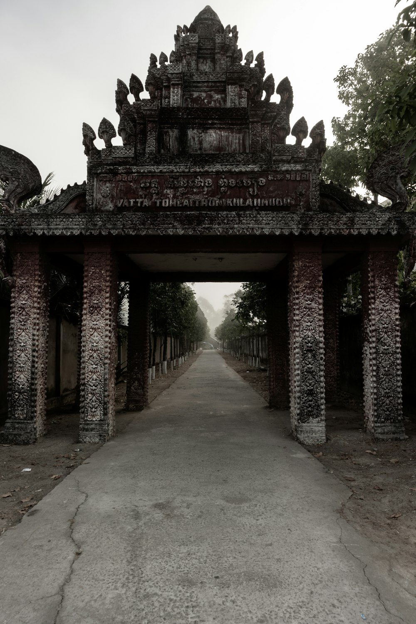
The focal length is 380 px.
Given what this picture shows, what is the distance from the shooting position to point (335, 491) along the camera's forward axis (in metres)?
4.94

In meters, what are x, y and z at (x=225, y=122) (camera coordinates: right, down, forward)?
(0.39, -4.24, 8.62)

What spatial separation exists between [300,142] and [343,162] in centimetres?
1013

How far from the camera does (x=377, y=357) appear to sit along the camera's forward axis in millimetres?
7613

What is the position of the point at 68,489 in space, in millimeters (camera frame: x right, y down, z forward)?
(-1817, 2323, 5027)

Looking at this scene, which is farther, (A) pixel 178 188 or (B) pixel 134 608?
(A) pixel 178 188

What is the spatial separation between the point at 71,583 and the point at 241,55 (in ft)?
40.4

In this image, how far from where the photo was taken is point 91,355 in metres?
7.55

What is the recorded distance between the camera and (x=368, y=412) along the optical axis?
7875 mm

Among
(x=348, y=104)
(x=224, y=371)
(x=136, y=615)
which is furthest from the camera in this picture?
(x=224, y=371)

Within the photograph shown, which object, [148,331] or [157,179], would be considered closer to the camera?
[157,179]

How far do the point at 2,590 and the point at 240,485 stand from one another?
9.81ft

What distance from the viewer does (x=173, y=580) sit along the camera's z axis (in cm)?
304

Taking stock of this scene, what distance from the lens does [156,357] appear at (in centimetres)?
2433

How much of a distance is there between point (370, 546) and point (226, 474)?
238 centimetres

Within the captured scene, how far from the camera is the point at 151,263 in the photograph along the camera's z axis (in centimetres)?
1018

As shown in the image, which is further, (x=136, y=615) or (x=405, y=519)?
(x=405, y=519)

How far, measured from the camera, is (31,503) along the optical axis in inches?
183

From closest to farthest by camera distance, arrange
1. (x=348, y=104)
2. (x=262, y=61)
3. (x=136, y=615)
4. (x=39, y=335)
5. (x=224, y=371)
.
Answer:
(x=136, y=615) < (x=39, y=335) < (x=262, y=61) < (x=348, y=104) < (x=224, y=371)

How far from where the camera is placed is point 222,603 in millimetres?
2768

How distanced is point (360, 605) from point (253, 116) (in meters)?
8.47

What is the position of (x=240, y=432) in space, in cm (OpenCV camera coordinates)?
(70, 262, 840)

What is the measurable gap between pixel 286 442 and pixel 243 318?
32.7 feet
